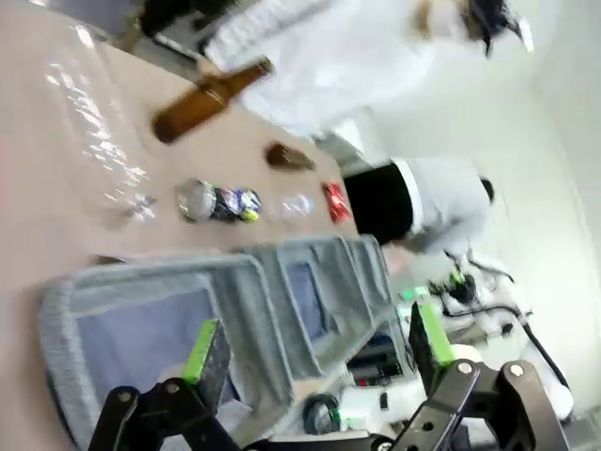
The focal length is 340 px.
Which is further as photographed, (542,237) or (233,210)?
(542,237)

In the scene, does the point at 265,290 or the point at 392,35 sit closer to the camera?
the point at 265,290

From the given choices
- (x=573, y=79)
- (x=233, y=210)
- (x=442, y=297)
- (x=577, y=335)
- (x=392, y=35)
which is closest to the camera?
(x=233, y=210)

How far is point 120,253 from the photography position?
0.350 m

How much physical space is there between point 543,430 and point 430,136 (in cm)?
361.1

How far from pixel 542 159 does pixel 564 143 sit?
31.1 cm

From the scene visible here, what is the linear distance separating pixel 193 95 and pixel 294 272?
39.8 cm

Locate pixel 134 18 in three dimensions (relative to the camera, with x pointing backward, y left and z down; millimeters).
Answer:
(-1321, 829, -1060)

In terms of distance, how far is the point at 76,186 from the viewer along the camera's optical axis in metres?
0.315

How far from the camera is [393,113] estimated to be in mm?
3383

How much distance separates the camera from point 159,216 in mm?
420

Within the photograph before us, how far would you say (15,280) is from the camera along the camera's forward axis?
0.749 ft

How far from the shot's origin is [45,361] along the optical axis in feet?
0.763

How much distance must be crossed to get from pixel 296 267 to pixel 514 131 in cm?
321.7

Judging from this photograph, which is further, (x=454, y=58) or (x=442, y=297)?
(x=454, y=58)

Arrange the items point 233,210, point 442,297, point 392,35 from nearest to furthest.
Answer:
point 233,210, point 392,35, point 442,297

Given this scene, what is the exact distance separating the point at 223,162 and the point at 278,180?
194 millimetres

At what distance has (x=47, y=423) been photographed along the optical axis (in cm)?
20.8

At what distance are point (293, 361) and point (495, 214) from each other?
3.163 m

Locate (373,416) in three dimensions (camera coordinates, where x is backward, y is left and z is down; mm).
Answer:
(-878, -211, 543)

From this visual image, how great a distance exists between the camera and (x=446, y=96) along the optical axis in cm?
310.3

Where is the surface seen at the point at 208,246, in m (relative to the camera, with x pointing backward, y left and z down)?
(-0.490, 0.137, 0.023)

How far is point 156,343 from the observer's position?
1.158 ft
